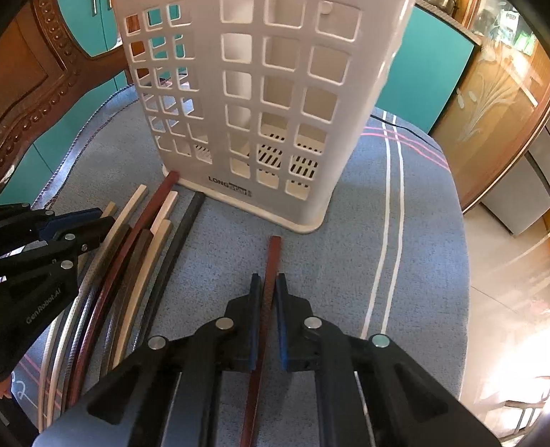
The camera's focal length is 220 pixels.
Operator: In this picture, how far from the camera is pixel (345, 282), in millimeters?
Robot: 132mm
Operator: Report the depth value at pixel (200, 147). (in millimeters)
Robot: 132mm
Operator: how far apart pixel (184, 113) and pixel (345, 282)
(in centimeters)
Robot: 14cm
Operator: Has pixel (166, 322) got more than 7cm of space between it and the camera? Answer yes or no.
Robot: yes
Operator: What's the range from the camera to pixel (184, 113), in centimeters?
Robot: 10cm
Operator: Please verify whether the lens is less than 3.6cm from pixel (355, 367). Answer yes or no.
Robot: no
